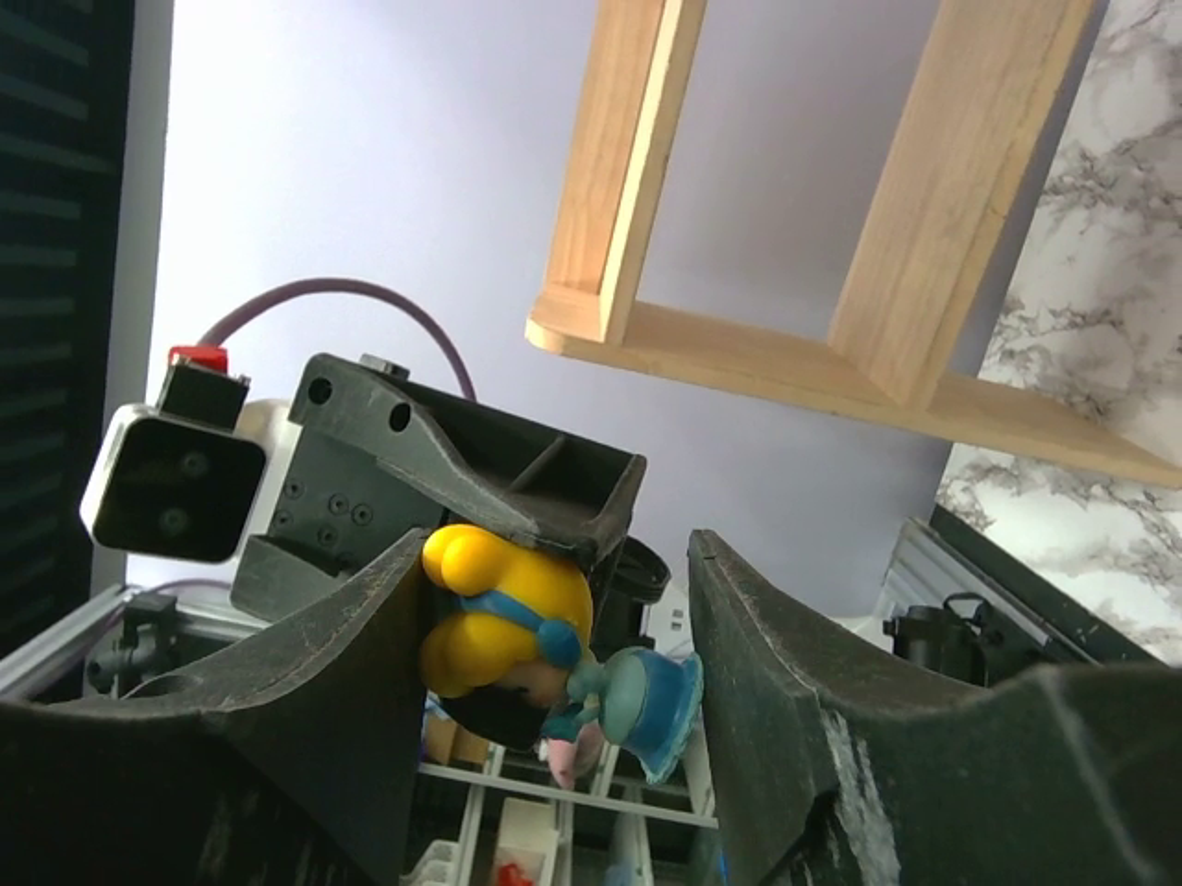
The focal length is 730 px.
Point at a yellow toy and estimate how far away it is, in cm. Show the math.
Pixel: (514, 635)
Edges: (497, 686), (512, 544)
Size in the image = √((512 − 497)² + (686 − 544)²) = 143 px
Real size ≈ 2.4 cm
Distance from the camera = focal length × real size / size in the image = 730 × 2.4 / 143 = 12.3 cm
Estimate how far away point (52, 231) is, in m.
2.196
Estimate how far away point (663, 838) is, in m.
3.053
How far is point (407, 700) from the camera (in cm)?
11.9
